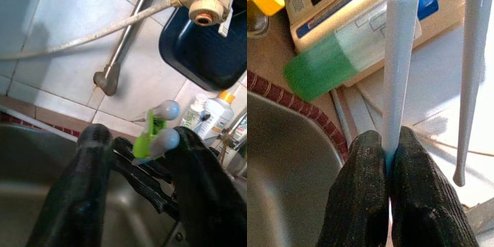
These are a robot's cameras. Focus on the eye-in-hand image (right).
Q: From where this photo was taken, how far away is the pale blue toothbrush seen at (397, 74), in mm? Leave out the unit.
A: 68
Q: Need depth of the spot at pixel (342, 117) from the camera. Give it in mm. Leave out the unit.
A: 380
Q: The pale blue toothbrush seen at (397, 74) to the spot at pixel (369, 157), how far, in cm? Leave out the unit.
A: 3
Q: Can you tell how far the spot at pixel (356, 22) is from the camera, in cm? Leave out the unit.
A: 26
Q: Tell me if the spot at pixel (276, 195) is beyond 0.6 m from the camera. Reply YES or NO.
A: NO
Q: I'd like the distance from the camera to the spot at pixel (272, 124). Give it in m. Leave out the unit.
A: 0.29
